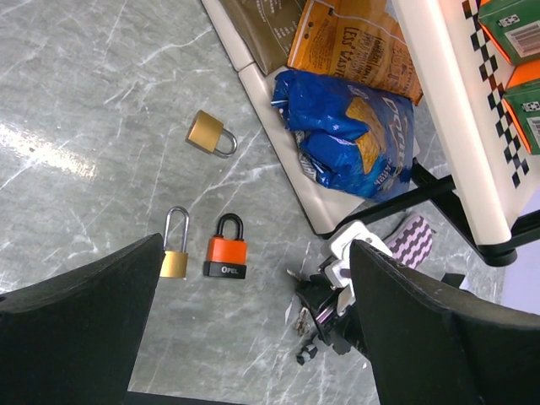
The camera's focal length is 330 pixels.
Taking the gripper as zero, is the brass padlock located at column 205, row 132's sideways error toward the camera's left or right?
Answer:
left
Sorting the image centre and the blue bag located at column 357, row 143 by x descending, which comes first, the centre or the object?
Answer:
the object
